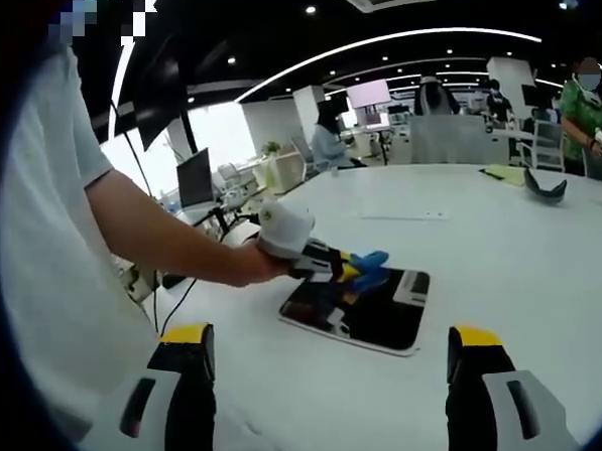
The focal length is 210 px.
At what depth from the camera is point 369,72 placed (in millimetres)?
4744

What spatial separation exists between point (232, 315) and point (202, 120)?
4.947m

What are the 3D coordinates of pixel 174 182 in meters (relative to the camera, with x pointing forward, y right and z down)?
(3.591, -2.494, -0.848)

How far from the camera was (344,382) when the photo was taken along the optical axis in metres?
0.202

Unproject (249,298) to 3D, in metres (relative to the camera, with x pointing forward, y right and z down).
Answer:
(0.412, -0.108, 0.149)

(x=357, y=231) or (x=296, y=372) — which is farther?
(x=357, y=231)

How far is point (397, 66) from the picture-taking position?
4275 mm

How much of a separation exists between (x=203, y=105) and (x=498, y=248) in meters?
5.444

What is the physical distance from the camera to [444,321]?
22.1 cm

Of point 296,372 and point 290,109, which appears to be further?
point 290,109

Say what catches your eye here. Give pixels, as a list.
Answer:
- mirror (375, 315)
- white counter (510, 258)

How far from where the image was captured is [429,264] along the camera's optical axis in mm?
333

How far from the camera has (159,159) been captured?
3314mm

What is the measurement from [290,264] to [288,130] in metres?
6.194

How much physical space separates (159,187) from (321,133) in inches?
125.01

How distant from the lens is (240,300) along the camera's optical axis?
413 mm

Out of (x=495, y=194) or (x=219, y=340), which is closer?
(x=219, y=340)

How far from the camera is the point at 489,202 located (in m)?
0.430
